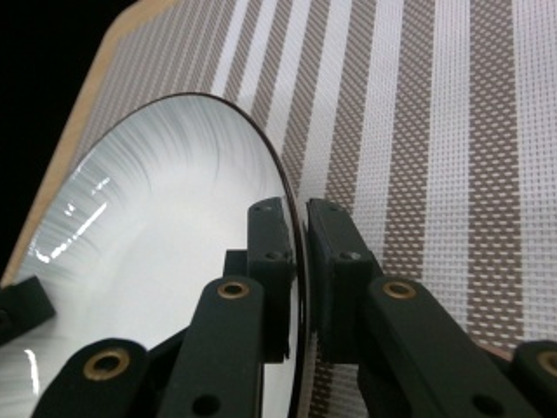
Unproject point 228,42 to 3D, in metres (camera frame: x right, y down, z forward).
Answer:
(-0.028, -0.092, 0.209)

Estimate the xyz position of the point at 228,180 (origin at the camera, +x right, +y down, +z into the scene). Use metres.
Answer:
(-0.020, -0.012, 0.154)

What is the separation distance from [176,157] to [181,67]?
3.48 inches

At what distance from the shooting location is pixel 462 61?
0.121 m

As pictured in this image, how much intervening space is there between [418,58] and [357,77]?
22 mm

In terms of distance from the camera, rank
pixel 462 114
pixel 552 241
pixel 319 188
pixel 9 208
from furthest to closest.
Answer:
1. pixel 9 208
2. pixel 319 188
3. pixel 462 114
4. pixel 552 241

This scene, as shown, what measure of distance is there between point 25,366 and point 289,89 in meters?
0.178

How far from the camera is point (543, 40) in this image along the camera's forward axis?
0.356 feet

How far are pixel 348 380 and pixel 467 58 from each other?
10.3 centimetres

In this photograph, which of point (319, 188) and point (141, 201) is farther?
point (141, 201)

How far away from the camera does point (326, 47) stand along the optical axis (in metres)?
0.160

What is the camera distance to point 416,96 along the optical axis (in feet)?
0.412

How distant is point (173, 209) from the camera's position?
176 mm

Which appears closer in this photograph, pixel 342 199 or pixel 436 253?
pixel 436 253

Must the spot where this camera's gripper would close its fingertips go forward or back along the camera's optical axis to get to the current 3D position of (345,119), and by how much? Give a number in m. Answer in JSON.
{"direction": "forward", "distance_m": 0.027}

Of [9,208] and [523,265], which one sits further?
[9,208]

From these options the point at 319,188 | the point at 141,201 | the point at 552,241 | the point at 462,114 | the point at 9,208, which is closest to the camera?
the point at 552,241

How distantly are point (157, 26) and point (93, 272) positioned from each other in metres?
0.191

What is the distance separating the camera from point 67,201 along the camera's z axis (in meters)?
0.187

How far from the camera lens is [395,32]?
0.141 meters

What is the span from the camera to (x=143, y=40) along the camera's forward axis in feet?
0.938

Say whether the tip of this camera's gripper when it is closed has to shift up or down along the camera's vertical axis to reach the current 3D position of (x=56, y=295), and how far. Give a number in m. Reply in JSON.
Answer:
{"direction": "down", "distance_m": 0.037}

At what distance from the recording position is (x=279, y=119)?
161mm

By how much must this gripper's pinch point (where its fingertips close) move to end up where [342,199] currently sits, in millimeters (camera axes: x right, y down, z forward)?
(17, -10, 15)

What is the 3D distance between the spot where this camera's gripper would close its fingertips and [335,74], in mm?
74

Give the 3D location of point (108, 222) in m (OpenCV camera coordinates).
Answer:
(-0.086, 0.007, 0.189)
